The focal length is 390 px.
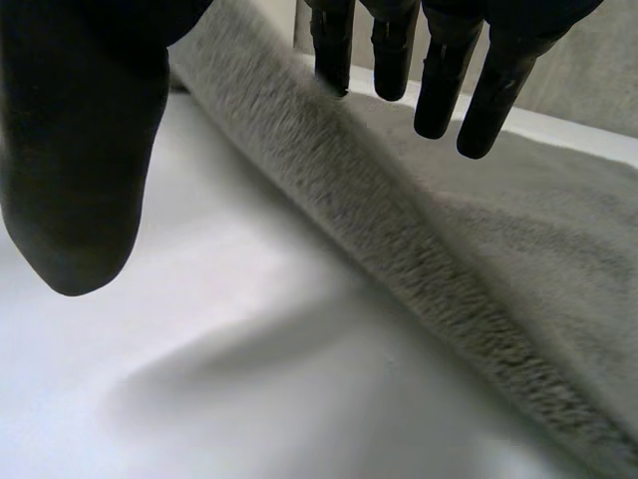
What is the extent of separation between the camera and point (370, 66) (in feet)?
2.676

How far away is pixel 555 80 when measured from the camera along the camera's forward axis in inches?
23.67

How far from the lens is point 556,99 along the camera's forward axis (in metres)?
0.608

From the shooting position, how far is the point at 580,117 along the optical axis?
0.593m

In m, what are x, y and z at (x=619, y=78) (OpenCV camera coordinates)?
(0.428, -0.222, 0.547)

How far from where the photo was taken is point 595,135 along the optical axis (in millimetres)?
550

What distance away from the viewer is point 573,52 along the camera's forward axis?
22.63 inches

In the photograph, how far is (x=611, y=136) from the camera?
21.71 inches

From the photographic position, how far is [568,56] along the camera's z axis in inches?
22.83

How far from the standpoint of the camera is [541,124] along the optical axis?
1.899ft
